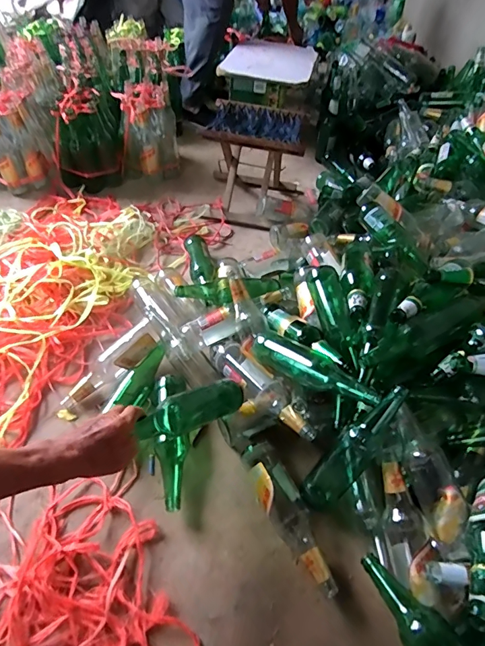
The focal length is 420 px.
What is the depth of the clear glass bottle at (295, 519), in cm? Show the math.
Edges: (248, 446), (336, 594)
True span ≈ 29.6 cm
Apparent span = √((336 - 248)² + (594 - 446)²) = 172 px
Distance from the camera = focal length × true span / apparent span = 420 × 29.6 / 172 = 72.3 cm
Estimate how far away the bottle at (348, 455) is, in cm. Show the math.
Edges: (404, 388), (309, 505)
True span ≈ 26.1 cm
Apparent span = √((404 - 309)² + (505 - 388)²) = 151 px
Distance from the camera = focal length × true span / apparent span = 420 × 26.1 / 151 = 72.6 cm
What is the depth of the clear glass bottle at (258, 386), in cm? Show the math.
Edges: (212, 346), (316, 436)
True span ≈ 27.3 cm
Apparent span = √((316 - 212)² + (436 - 346)²) = 138 px
Distance from the camera = focal length × true span / apparent span = 420 × 27.3 / 138 = 83.1 cm
